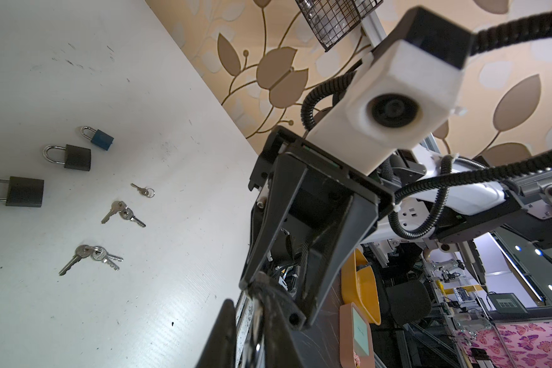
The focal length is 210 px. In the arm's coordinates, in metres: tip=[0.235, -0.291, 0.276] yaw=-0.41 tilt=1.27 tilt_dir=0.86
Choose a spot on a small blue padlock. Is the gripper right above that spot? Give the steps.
Small blue padlock: pixel (101, 138)
Where the gripper would land: (85, 350)
Error right in the picture ≈ -0.091 m, after correcting for the viewing angle (in raw pixels, the point is right of the landing spot)
Error up in the picture ≈ 0.248 m
Picture right, in the arm's axes = (cos(yaw), sin(yaw)) = (cos(-0.41), sin(-0.41)) = (0.917, -0.399)
Picture up, in the arm's axes = (-sin(yaw), cos(yaw)) = (0.399, 0.917)
Move = error right · picture right + error up · picture up = -0.091 · (0.917, -0.399) + 0.248 · (0.399, 0.917) = (0.016, 0.264) m
Goal = tip + move = (0.235, -0.291) + (0.016, 0.264) = (0.251, -0.027) m
Length of the move = √(0.016² + 0.264²) = 0.264 m
Lined up (within 0.02 m)? 0.264 ≥ 0.02, so no
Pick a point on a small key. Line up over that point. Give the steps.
Small key: pixel (126, 214)
Where the gripper would land: (85, 350)
Error right in the picture ≈ -0.015 m, after correcting for the viewing angle (in raw pixels, the point is right of the landing spot)
Error up in the picture ≈ 0.158 m
Picture right, in the arm's axes = (cos(yaw), sin(yaw)) = (cos(-0.41), sin(-0.41)) = (0.917, -0.399)
Picture up, in the arm's axes = (-sin(yaw), cos(yaw)) = (0.399, 0.917)
Move = error right · picture right + error up · picture up = -0.015 · (0.917, -0.399) + 0.158 · (0.399, 0.917) = (0.049, 0.151) m
Goal = tip + move = (0.235, -0.291) + (0.049, 0.151) = (0.284, -0.140) m
Length of the move = √(0.049² + 0.151²) = 0.159 m
Lined up before the move (within 0.02 m)? 0.159 ≥ 0.02, so no
